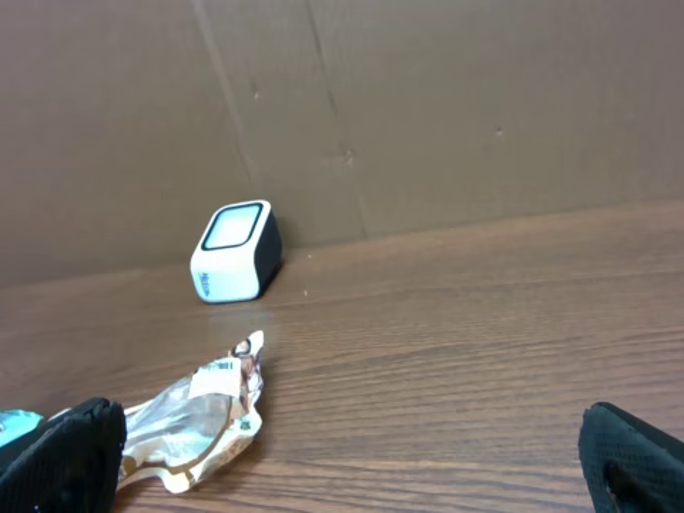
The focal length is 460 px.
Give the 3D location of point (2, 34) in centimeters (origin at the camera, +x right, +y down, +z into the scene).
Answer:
(-47.5, -31.1, 66.0)

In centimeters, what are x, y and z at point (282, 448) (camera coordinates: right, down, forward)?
(-4.4, 14.3, 34.8)

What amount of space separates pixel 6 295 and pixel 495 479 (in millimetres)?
893

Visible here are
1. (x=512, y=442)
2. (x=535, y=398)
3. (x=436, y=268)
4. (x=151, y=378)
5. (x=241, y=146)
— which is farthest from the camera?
(x=241, y=146)

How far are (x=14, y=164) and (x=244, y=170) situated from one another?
1.348 feet

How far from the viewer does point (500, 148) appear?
1.853ft

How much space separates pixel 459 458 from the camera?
30.0 cm

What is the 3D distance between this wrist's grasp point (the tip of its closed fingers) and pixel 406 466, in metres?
0.238

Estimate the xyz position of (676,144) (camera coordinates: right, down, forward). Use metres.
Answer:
(0.386, -0.129, 0.513)

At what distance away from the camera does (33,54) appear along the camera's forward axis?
66.3 cm

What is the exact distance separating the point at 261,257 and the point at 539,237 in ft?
1.113

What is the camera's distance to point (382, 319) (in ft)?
1.535

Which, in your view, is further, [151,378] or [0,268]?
[0,268]

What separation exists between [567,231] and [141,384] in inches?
19.63

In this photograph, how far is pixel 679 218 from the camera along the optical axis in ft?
1.624

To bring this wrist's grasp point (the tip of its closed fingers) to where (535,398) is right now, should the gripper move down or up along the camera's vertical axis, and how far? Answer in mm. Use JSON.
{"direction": "down", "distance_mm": 68}

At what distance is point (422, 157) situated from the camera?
23.38 inches

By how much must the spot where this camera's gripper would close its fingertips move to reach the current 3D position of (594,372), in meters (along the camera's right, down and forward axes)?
(0.184, 0.052, 0.239)

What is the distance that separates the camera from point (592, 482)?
0.088 metres

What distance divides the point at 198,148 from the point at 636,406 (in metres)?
0.602

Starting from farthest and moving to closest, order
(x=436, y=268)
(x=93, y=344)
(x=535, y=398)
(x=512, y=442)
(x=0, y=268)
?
1. (x=0, y=268)
2. (x=93, y=344)
3. (x=436, y=268)
4. (x=535, y=398)
5. (x=512, y=442)

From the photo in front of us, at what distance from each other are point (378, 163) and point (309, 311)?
8.79 inches

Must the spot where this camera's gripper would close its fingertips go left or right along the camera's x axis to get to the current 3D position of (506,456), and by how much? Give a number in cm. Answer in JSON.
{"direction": "right", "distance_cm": 10.2}

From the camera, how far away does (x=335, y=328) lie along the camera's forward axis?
477 mm

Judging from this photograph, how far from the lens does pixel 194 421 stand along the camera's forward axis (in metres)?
0.350

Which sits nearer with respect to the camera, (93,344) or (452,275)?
(452,275)

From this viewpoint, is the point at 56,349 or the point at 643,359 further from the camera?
the point at 56,349
